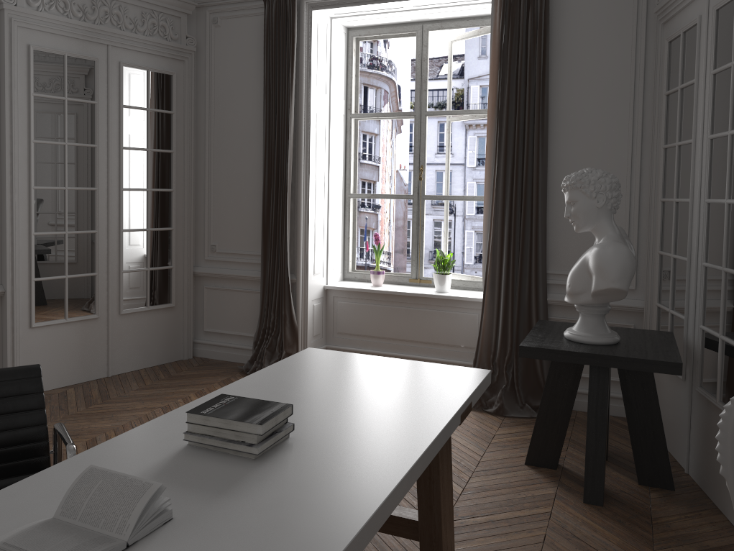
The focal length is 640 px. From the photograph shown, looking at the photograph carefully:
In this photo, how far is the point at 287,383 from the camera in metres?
2.57

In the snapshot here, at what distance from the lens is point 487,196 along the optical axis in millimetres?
4590

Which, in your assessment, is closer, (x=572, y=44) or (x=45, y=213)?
(x=572, y=44)

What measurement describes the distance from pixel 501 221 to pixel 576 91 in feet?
3.43

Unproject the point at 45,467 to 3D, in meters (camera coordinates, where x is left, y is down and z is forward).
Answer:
(1.05, 0.62, 2.13)

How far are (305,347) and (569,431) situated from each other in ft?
7.35

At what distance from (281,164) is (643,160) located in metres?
2.76

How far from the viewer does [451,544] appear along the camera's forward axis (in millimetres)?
2682

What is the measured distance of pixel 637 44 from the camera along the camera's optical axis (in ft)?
13.7

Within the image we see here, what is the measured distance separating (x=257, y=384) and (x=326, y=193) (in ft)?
10.6

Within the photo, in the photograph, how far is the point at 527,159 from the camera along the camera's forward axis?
4411mm

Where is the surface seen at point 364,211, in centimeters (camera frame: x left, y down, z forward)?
(3, -88, 867)

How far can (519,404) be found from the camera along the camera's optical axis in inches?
178

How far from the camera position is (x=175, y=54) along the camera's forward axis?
5.29 metres

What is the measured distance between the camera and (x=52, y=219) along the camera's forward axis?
4.68 meters

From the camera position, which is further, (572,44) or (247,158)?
(247,158)

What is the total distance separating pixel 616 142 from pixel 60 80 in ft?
13.2

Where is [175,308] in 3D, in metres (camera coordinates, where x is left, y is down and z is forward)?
(1.68, 0.29, 5.61)

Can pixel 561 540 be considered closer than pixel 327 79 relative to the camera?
Yes

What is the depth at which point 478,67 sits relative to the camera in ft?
26.5

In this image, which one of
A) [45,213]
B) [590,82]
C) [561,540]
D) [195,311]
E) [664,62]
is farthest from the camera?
[195,311]

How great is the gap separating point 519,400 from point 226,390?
264 centimetres

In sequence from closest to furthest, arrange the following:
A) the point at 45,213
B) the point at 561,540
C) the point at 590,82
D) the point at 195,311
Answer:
the point at 561,540 → the point at 590,82 → the point at 45,213 → the point at 195,311
